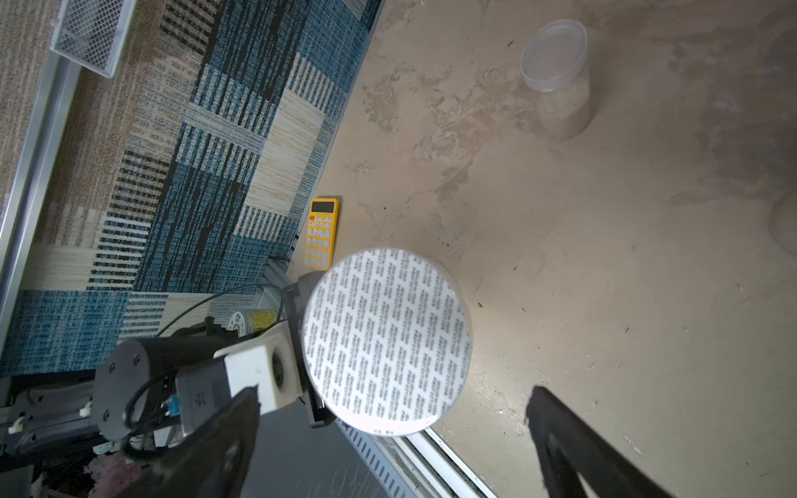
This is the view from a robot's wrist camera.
If the camera moved only as far as the round grey-printed lid at x=386, y=341 is away, would it still fall short of the yellow calculator at x=322, y=218? yes
If the robot collected items in top-down order as shown in the photo, which of the yellow calculator at x=322, y=218 or the round grey-printed lid at x=386, y=341 would be collected later? the round grey-printed lid
